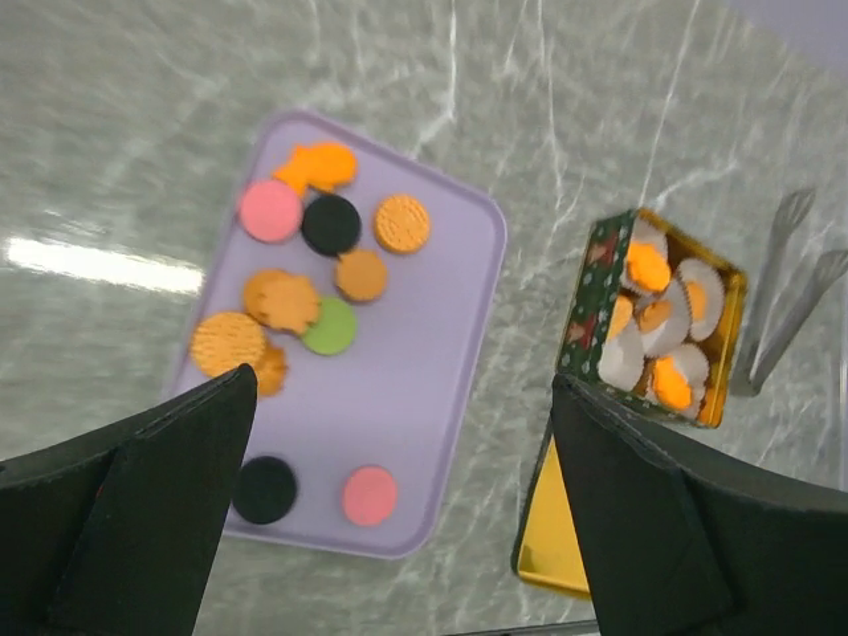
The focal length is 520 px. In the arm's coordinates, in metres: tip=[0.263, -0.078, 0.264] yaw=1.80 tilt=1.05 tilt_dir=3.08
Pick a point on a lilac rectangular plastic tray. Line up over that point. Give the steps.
Lilac rectangular plastic tray: at (380, 403)
Going straight down, the gripper lands at: (264, 376)
Error right in the picture ≈ 0.093 m
Error up in the picture ≈ -0.021 m
Picture right, in the arm's axes = (cos(yaw), sin(yaw)) = (cos(1.80), sin(1.80)) = (-0.227, 0.974)
Picture up, in the arm's axes = (-sin(yaw), cos(yaw)) = (-0.974, -0.227)
Move = error right × picture right + error up × picture up = 0.093 × (-0.227, 0.974) + (-0.021) × (-0.974, -0.227) = (-0.001, 0.095) m
New position = tip + move = (0.263, -0.078) + (-0.001, 0.095) = (0.262, 0.017) m
Length of the move = √((-0.001)² + 0.095²) = 0.095 m
Lined up already (within 0.02 m)? 0.095 ≥ 0.02, so no
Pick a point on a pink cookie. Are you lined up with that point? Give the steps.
Pink cookie: at (272, 208)
Going straight down, the gripper lands at: (264, 376)
Error right in the picture ≈ 0.001 m
Error up in the picture ≈ 0.120 m
Picture right, in the arm's axes = (cos(yaw), sin(yaw)) = (cos(1.80), sin(1.80)) = (-0.227, 0.974)
Picture up, in the arm's axes = (-sin(yaw), cos(yaw)) = (-0.974, -0.227)
Move = error right × picture right + error up × picture up = 0.001 × (-0.227, 0.974) + 0.120 × (-0.974, -0.227) = (-0.117, -0.026) m
New position = tip + move = (0.263, -0.078) + (-0.117, -0.026) = (0.146, -0.104) m
Length of the move = √((-0.117)² + (-0.026)²) = 0.120 m
Lined up (within 0.02 m)? 0.120 ≥ 0.02, so no
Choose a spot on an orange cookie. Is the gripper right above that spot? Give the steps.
Orange cookie: at (361, 270)
Going straight down, the gripper lands at: (264, 376)
Error right in the picture ≈ 0.067 m
Error up in the picture ≈ 0.080 m
Picture right, in the arm's axes = (cos(yaw), sin(yaw)) = (cos(1.80), sin(1.80)) = (-0.227, 0.974)
Picture up, in the arm's axes = (-sin(yaw), cos(yaw)) = (-0.974, -0.227)
Move = error right × picture right + error up × picture up = 0.067 × (-0.227, 0.974) + 0.080 × (-0.974, -0.227) = (-0.093, 0.047) m
New position = tip + move = (0.263, -0.078) + (-0.093, 0.047) = (0.170, -0.031) m
Length of the move = √((-0.093)² + 0.047²) = 0.104 m
Lined up (within 0.02 m)? 0.104 ≥ 0.02, so no
